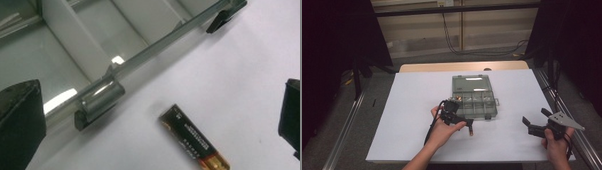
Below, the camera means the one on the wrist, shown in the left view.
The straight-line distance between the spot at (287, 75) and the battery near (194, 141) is 5 inches.
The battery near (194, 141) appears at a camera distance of 6 inches.
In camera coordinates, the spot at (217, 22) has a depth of 7 inches.
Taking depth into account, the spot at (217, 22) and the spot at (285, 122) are 4 inches apart.
